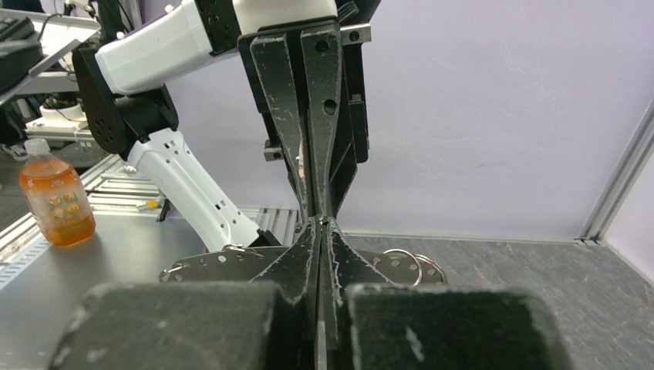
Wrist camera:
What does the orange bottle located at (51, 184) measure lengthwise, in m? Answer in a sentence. The longest side of the orange bottle located at (51, 184) is approximately 0.208 m.
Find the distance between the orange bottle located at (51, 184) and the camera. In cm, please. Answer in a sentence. From the viewpoint of this photo, the orange bottle located at (51, 184) is 57.5 cm away.
